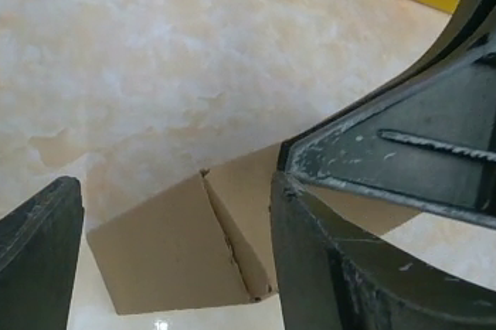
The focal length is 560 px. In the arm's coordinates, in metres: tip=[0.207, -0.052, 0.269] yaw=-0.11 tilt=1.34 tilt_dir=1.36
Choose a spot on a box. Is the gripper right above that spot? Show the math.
Box: pixel (189, 249)
Spot straight below the gripper: (20, 300)
Error right in the picture ~ 0.058 m
Error up in the picture ~ 0.011 m
Picture right, in the arm's axes = (cos(yaw), sin(yaw)) = (cos(-0.11), sin(-0.11)) = (0.994, -0.110)
Picture up, in the arm's axes = (-sin(yaw), cos(yaw)) = (0.110, 0.994)
Move = error right * picture right + error up * picture up = 0.058 * (0.994, -0.110) + 0.011 * (0.110, 0.994) = (0.059, 0.005) m
Target = tip + move = (0.207, -0.052) + (0.059, 0.005) = (0.266, -0.047) m
Length of the move = sqrt(0.059**2 + 0.005**2) = 0.059 m
Lined up (within 0.02 m)? 0.059 >= 0.02, so no
